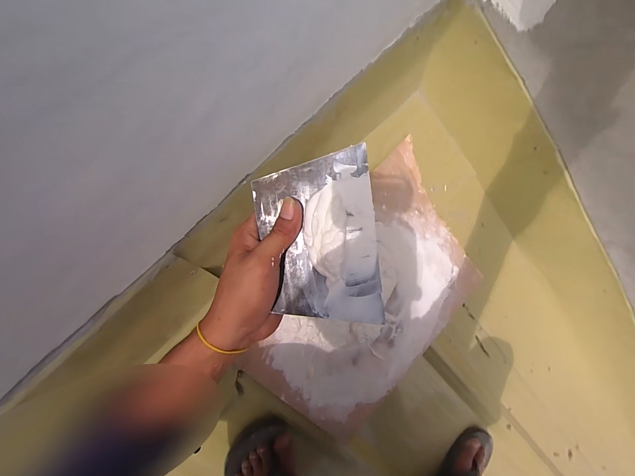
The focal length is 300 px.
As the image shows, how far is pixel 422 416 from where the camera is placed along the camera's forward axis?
2.482 feet

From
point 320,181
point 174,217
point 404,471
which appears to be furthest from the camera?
point 404,471

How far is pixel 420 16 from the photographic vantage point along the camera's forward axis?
37.1 centimetres

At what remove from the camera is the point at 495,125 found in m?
0.495

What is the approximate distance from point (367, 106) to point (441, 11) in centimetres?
16.1

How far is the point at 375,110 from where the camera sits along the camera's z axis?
451 millimetres

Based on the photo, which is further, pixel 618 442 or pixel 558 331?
pixel 618 442

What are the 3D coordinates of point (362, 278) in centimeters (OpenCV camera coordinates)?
(3.8, 3.4, 25.6)

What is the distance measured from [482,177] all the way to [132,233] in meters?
0.564

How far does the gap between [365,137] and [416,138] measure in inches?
4.43

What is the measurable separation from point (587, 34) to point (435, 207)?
28.8 centimetres

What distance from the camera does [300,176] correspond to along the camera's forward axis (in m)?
0.253

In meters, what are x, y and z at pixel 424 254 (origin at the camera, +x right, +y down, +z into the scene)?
(0.192, 0.029, 0.542)

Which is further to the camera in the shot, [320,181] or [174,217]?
[174,217]

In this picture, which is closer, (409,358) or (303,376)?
(303,376)

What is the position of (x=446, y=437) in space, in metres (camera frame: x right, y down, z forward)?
(0.310, 0.479, 0.720)

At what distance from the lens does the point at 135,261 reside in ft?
0.921

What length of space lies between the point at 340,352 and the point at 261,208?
0.341 m

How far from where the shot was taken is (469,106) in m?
0.496

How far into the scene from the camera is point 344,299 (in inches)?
10.17

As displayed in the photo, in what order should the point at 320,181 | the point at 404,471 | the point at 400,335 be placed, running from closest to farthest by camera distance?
the point at 320,181
the point at 400,335
the point at 404,471

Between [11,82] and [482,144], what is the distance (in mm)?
586

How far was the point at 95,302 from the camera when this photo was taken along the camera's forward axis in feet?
0.921
